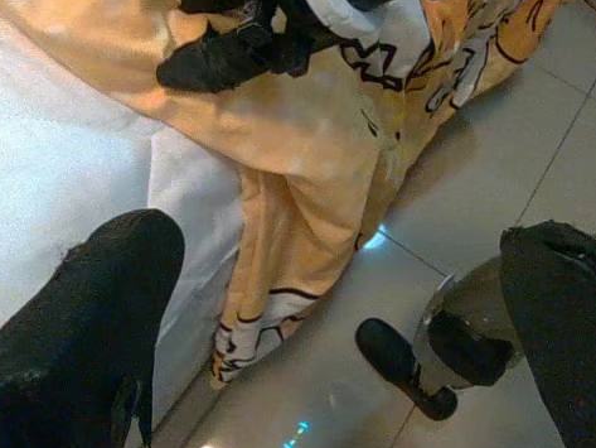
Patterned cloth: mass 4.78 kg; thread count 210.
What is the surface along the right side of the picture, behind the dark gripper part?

It is a floor of pale tiles.

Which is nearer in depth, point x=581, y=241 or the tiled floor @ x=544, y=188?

The closer one is point x=581, y=241.

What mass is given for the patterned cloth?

4.78 kg

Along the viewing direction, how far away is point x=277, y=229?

Somewhere near 368 millimetres.

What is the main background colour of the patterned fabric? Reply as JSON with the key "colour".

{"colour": "orange"}

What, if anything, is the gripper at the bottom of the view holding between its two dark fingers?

The gripper isn't holding anything between its fingers.

